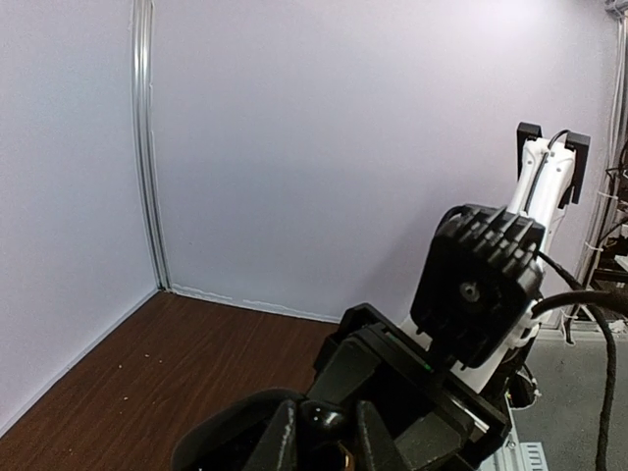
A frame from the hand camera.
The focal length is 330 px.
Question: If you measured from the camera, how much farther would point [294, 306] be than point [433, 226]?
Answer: 14.1 cm.

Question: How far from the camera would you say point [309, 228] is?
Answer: 68.6 cm.

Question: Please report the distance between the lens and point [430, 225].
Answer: 62.5 cm.

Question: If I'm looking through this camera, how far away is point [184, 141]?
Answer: 67.9 cm.

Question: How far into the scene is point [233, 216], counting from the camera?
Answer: 71.8 cm.

